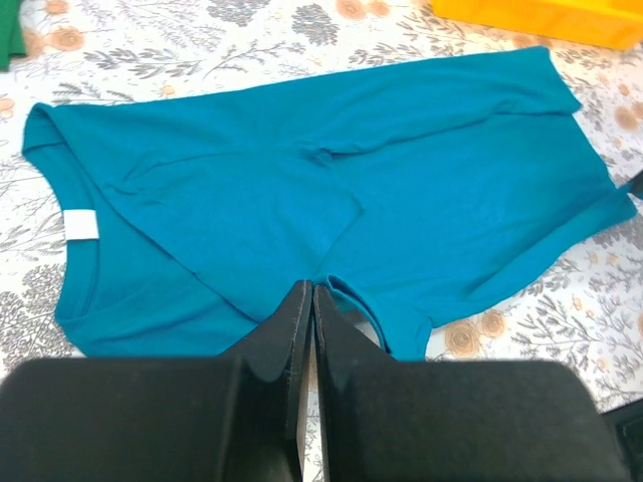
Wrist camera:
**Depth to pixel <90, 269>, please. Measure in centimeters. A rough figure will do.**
32 cm

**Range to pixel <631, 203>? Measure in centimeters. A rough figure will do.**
49 cm

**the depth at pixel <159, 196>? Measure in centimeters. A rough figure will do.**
35 cm

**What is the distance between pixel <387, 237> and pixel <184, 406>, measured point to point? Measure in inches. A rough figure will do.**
15 in

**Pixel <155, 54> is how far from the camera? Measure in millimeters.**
395 mm

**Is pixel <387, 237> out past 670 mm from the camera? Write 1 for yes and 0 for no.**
0

